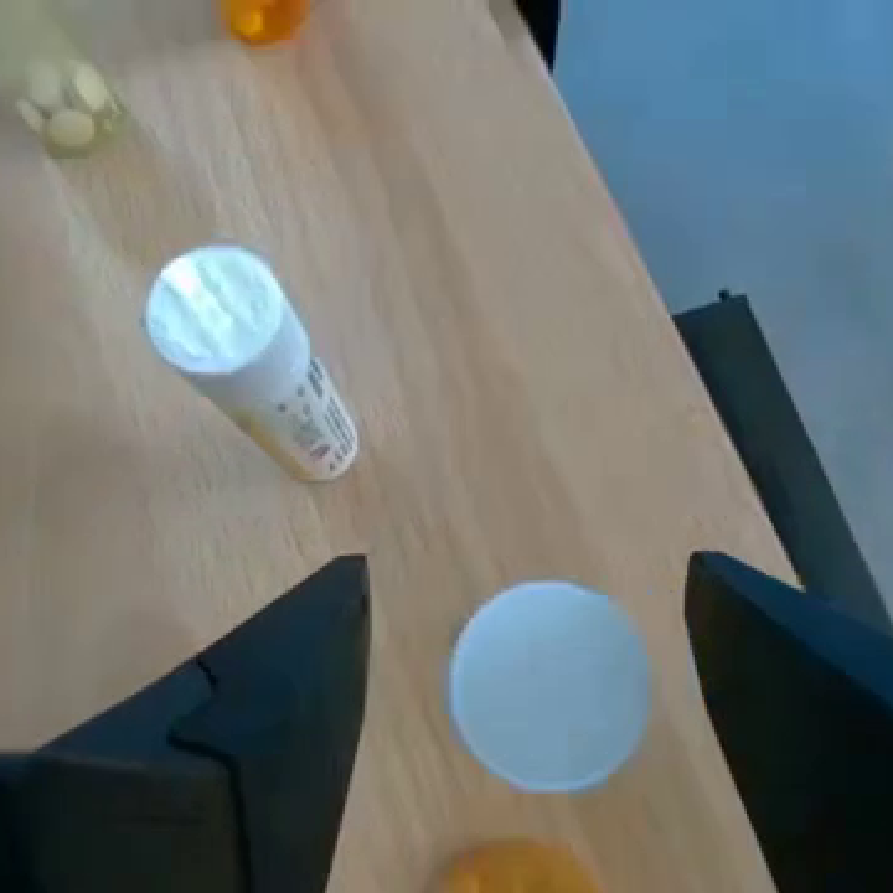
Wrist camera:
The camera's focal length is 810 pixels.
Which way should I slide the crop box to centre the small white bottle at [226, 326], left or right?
left
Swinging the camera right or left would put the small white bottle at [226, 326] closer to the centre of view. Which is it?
left
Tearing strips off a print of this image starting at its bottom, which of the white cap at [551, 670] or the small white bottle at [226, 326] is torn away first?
the white cap
